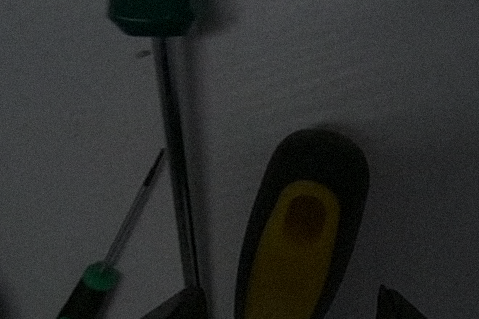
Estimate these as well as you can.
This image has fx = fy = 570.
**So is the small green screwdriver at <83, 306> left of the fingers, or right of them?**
left

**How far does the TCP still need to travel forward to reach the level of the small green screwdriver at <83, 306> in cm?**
2 cm

